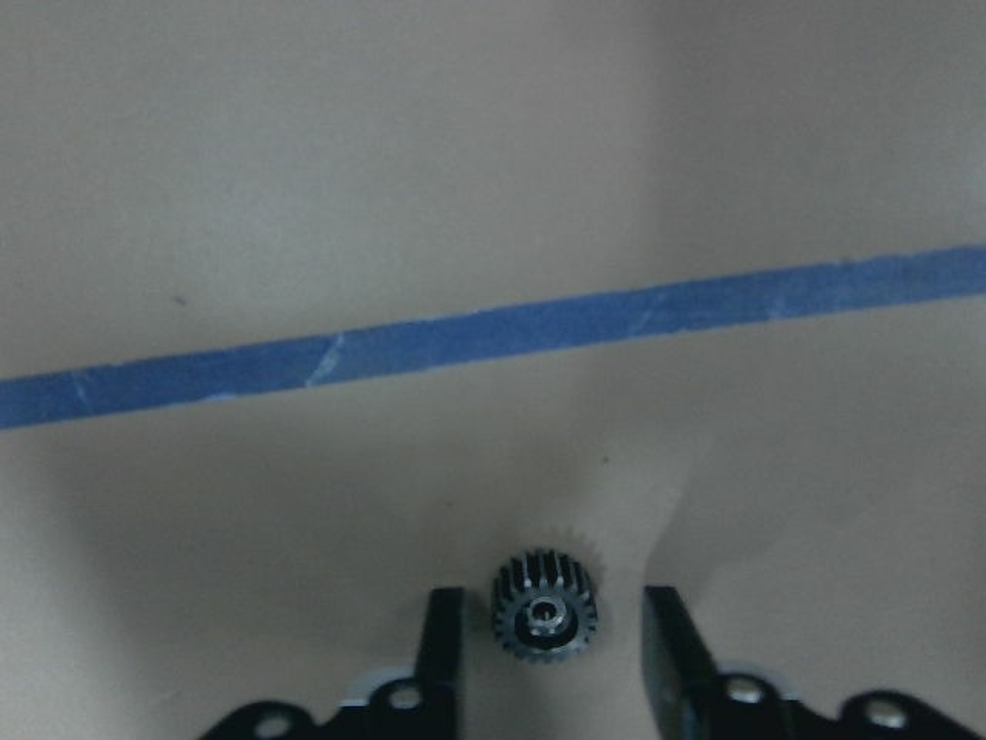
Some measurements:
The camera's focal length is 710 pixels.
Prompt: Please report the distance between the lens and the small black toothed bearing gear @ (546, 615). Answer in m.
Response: 0.151 m

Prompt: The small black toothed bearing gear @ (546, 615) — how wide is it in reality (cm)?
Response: 2.2 cm

